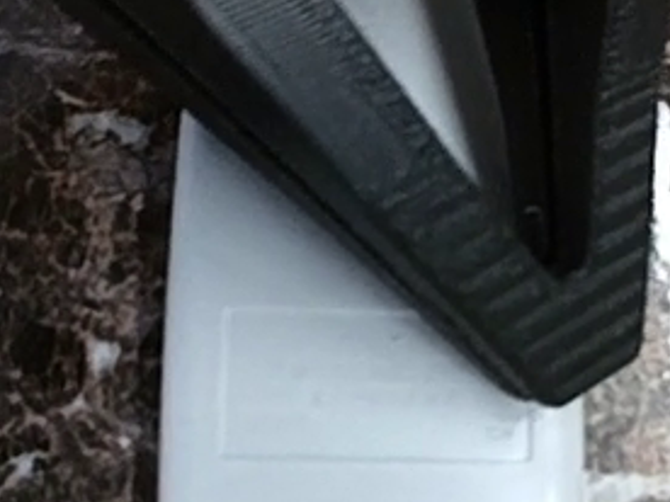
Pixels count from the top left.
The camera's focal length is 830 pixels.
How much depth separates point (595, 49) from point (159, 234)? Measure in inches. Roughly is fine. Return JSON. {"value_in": 2}
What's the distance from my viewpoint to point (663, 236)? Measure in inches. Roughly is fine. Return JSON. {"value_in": 5}
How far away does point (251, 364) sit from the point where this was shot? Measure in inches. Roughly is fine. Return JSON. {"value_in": 4}
